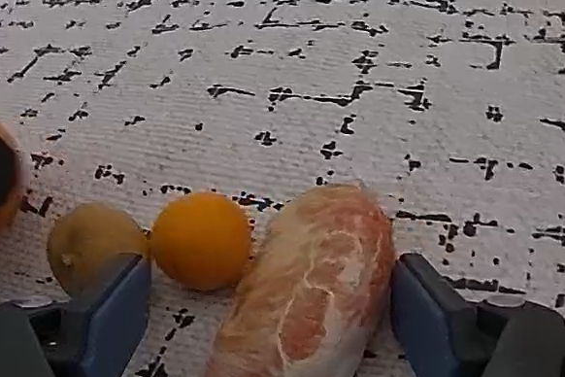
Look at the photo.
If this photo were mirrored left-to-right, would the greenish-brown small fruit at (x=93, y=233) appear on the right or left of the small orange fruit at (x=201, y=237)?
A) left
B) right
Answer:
B
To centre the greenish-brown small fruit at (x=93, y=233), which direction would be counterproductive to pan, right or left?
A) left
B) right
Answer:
B
